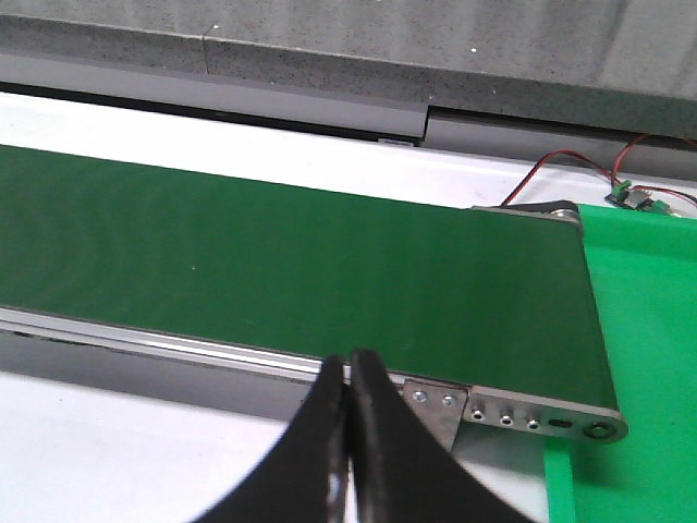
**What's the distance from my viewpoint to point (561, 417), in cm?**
27.8 centimeters.

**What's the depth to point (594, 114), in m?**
0.495 meters.

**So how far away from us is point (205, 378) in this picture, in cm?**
31.8 centimeters.

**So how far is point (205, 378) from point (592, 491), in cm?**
23.3 centimeters.

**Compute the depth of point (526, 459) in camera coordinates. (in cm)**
32.5 centimeters.

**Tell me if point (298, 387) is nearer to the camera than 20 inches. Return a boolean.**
True

